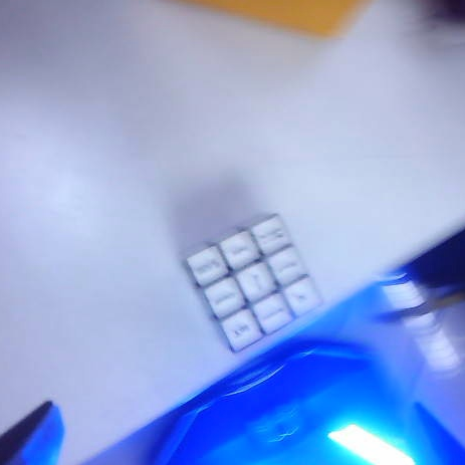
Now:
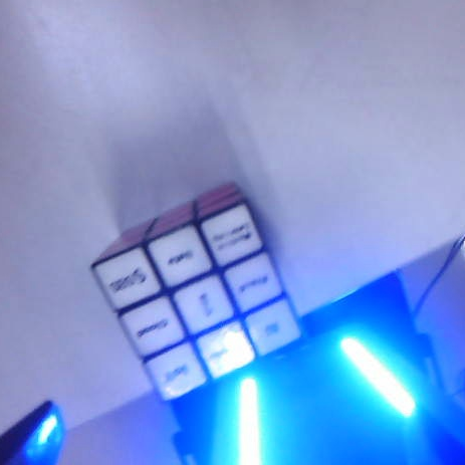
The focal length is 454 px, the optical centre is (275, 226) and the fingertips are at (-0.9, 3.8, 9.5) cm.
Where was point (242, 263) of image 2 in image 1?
[279, 253]
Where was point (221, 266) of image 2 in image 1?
[266, 255]
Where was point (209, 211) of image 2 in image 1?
[254, 222]
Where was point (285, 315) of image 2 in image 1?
[310, 289]
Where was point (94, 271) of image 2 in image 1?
[186, 262]
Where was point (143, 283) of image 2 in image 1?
[217, 268]
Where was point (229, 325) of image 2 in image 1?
[273, 296]
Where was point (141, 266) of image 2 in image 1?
[216, 257]
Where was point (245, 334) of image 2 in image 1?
[285, 302]
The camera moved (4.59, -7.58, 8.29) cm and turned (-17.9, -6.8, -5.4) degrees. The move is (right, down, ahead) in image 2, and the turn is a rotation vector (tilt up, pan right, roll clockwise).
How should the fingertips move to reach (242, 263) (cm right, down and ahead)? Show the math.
Same point in image 1: (279, 253)
Lens distortion: small
Corrected for the turn = (279, 253) rotated by (17.9, 6.8, 5.4) degrees = (339, 111)
Parallax in y = 111 - 263 = -152 px
Pixels from centre = 111 - 226 = -115 px
Depth = (focal length * move down - pixels from centre * move ahead) / parallax = (454 * (-7.58) - (-115) * 8.29) / (-152) = (-3441.32 - (-953.35)) / (-152) = -2487.97 / (-152) = 16.4 cm
Right of the camera = (x - centre x) * depth / focal length = (242 - 275) * 16.4 / 454 = -1.2 cm
Down from the camera = (y - centre y) * depth / focal length = (263 - 226) * 16.4 / 454 = 1.3 cm
Offset = (right, down, depth) - fingertips = (-1.2, 1.3, 16.4) - (-0.9, 3.8, 9.5) = (-0.3, -2.5, 6.9) cm
Between the fingers? no
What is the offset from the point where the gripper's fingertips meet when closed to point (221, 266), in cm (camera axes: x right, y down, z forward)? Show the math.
Same point in image 1: (266, 255)
Lens distortion: small
Corrected for the turn = (266, 255) rotated by (17.9, 6.8, 5.4) degrees = (325, 112)
Parallax in y = 112 - 266 = -154 px
Pixels from centre = 112 - 226 = -114 px
Depth = (focal length * move down - pixels from centre * move ahead) / parallax = (454 * (-7.58) - (-114) * 8.29) / (-154) = (-3441.32 - (-945.06)) / (-154) = -2496.26 / (-154) = 16.2 cm
Right of the camera = (x - centre x) * depth / focal length = (221 - 275) * 16.2 / 454 = -1.9 cm
Down from the camera = (y - centre y) * depth / focal length = (266 - 226) * 16.2 / 454 = 1.4 cm
Offset = (right, down, depth) - fingertips = (-1.9, 1.4, 16.2) - (-0.9, 3.8, 9.5) = (-1.0, -2.4, 6.7) cm
Between the fingers? no
